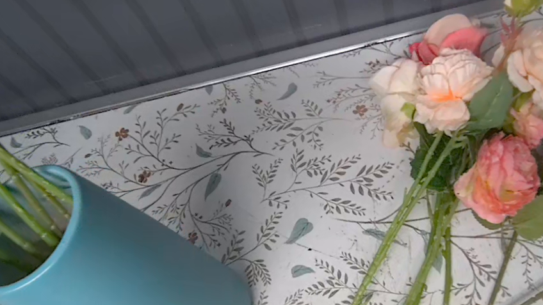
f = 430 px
Would a small pan to the left move the blue vase at (127, 287) closer to the edge of the picture?
[A] no
[B] yes
A

A person faces the camera. To push the blue vase at (127, 287) toward the peach rose at (499, 186), which way should they slide it, their left or right?
[A] right
[B] left
B

